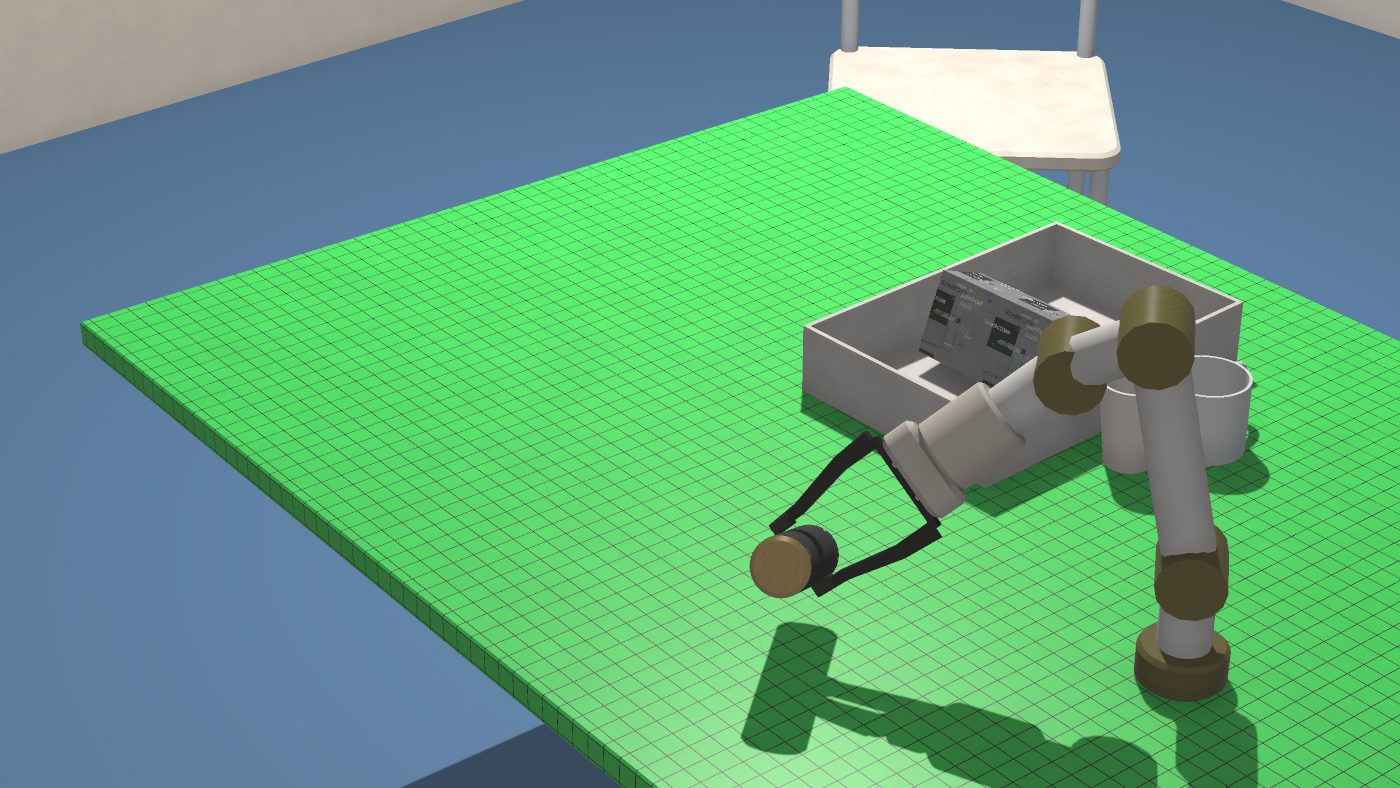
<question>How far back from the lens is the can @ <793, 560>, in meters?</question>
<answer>2.18 meters</answer>
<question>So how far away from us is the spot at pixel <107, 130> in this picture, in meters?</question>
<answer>5.08 meters</answer>
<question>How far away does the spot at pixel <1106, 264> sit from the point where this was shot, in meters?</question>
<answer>2.82 meters</answer>
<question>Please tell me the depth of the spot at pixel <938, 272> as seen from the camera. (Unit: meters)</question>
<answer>2.75 meters</answer>
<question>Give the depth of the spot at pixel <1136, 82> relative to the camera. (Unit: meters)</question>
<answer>5.29 meters</answer>
